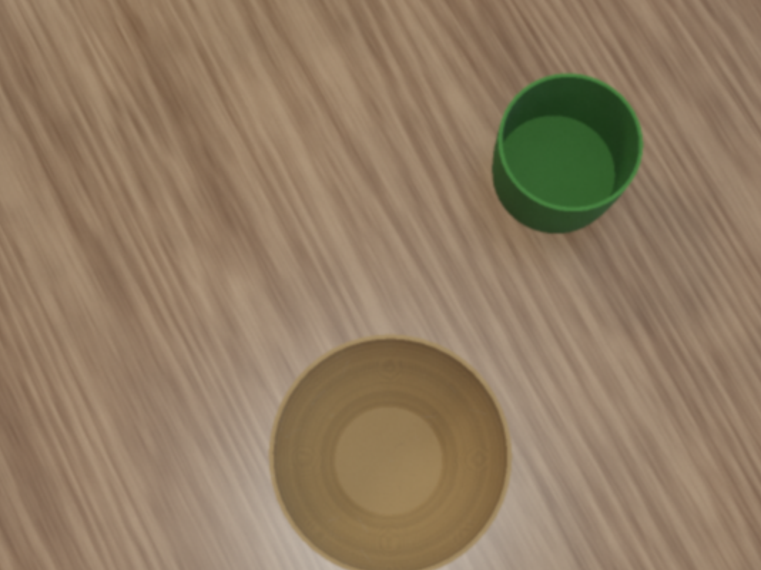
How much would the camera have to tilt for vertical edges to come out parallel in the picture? About 77°.
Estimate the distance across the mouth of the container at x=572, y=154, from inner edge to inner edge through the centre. About 6.1 cm.
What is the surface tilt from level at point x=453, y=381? About 60°.
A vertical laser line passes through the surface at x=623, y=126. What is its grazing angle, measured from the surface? About 1°.
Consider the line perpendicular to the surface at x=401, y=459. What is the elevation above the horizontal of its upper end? About 90°.
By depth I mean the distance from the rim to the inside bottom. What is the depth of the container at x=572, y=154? About 4.3 cm.
